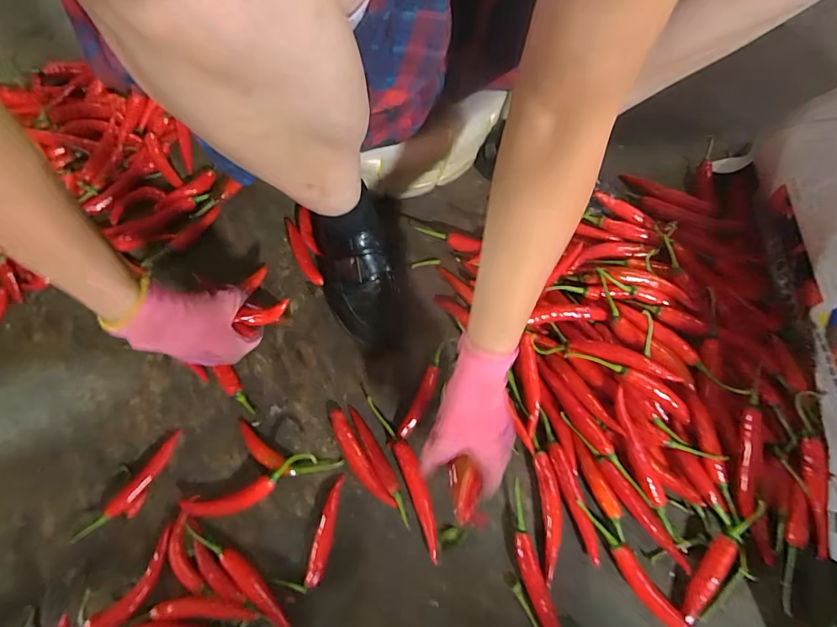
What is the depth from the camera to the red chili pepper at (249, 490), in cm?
46.5
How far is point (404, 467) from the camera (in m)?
0.467
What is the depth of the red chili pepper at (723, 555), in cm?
42.7
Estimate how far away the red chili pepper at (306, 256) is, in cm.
56.5
